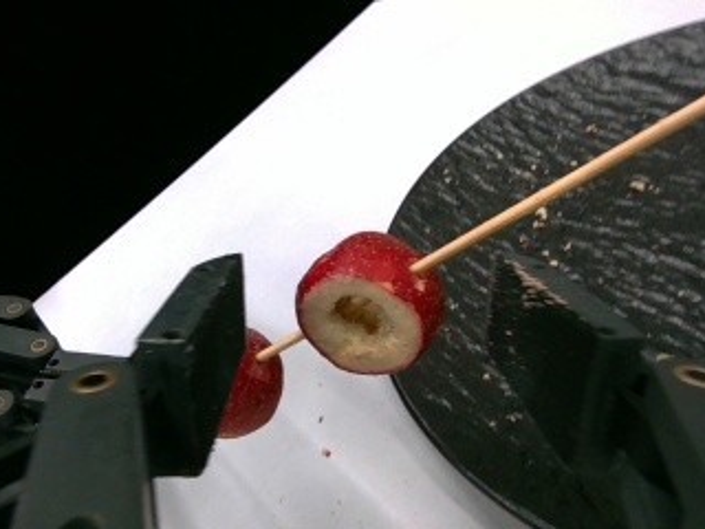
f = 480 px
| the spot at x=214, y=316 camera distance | 8 centimeters |
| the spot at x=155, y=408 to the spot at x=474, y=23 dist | 38 centimeters |
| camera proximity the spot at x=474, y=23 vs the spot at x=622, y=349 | the spot at x=622, y=349 |
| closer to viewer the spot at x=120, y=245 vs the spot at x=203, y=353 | the spot at x=203, y=353 |
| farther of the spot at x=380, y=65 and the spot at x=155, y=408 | the spot at x=380, y=65 |
